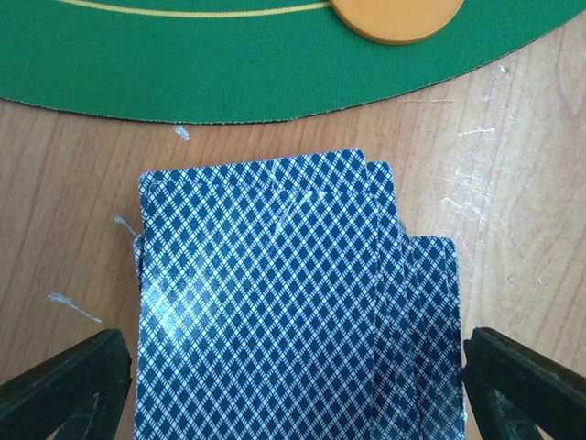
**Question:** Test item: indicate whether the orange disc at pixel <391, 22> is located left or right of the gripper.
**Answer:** Right.

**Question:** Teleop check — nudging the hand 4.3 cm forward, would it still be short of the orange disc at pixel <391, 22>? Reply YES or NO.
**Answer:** YES.

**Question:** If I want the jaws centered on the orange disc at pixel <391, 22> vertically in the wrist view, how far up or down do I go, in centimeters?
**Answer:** Up: 8 cm.

